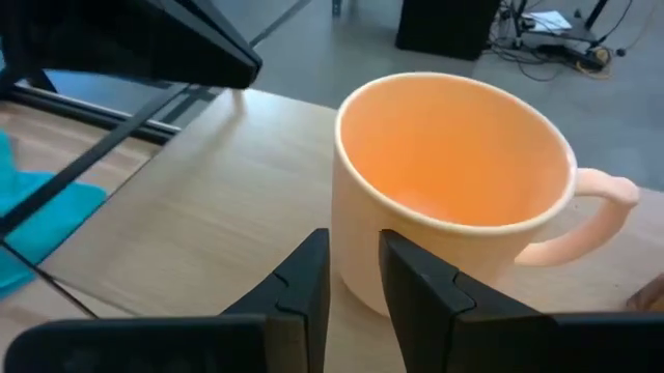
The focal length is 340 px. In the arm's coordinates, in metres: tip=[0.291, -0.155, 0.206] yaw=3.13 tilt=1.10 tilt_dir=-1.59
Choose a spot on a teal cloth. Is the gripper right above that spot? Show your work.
Teal cloth: at (37, 236)
Where the gripper would land: (350, 327)
Gap right in the image ~ -0.305 m
Gap up in the image ~ 0.130 m
Image right, in the arm's axes = (cos(yaw), sin(yaw)) = (cos(3.13), sin(3.13)) = (-1.000, 0.012)
Image up, in the arm's axes = (-sin(yaw), cos(yaw)) = (-0.012, -1.000)
Move = gap right * image right + gap up * image up = -0.305 * (-1.000, 0.012) + 0.130 * (-0.012, -1.000) = (0.303, -0.134) m
New position = tip + move = (0.291, -0.155) + (0.303, -0.134) = (0.594, -0.289) m
Length of the move = sqrt(0.303**2 + (-0.134)**2) = 0.331 m
Lined up (within 0.02 m)? 0.331 >= 0.02, so no
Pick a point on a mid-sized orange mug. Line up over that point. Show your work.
Mid-sized orange mug: at (458, 174)
Where the gripper would land: (350, 327)
Gap right in the image ~ 0.051 m
Gap up in the image ~ 0.056 m
Image right, in the arm's axes = (cos(yaw), sin(yaw)) = (cos(3.13), sin(3.13)) = (-1.000, 0.012)
Image up, in the arm's axes = (-sin(yaw), cos(yaw)) = (-0.012, -1.000)
Move = gap right * image right + gap up * image up = 0.051 * (-1.000, 0.012) + 0.056 * (-0.012, -1.000) = (-0.052, -0.055) m
New position = tip + move = (0.291, -0.155) + (-0.052, -0.055) = (0.239, -0.210) m
Length of the move = sqrt((-0.052)**2 + (-0.055)**2) = 0.076 m
Lined up before the move (within 0.02 m)? 0.076 >= 0.02, so no
